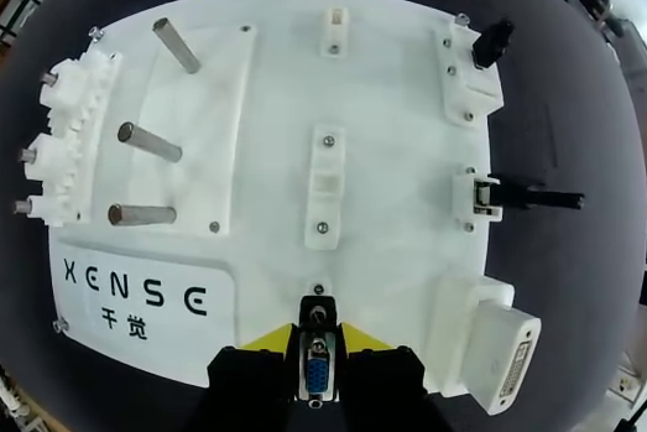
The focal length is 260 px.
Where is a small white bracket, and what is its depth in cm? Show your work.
Position in the image: (327, 162)
Opposite edges: (321, 248), (330, 126)
Size in pixels = √((330 - 321)² + (248 - 126)²) = 122 px
Actual size ≈ 5.9 cm
Depth = focal length × actual size / size in pixels = 260 × 5.9 / 122 = 12.6 cm
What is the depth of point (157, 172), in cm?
11.1
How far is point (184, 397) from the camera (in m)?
0.128
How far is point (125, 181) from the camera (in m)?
0.113
